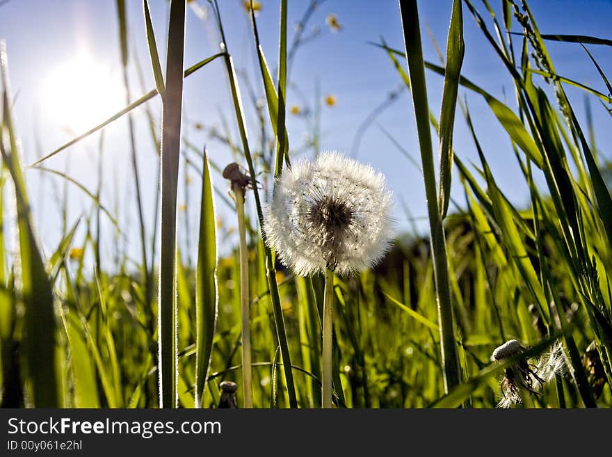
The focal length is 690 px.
In camera coordinates, the backlit grass blade at column 205, row 284 has a depth of 9 inches.
The dandelion seed at column 329, row 215 appears at a camera distance of 10 inches.
Relative to the camera, the dandelion stem at column 245, row 298 sits at a depth of 10 inches.
From where the picture was taken, point column 307, row 266 is about 10 inches away.
For point column 307, row 223 versus point column 44, row 310, closer to the camera is point column 44, row 310.
Relative to the camera, point column 320, row 225 sits at a depth of 10 inches.
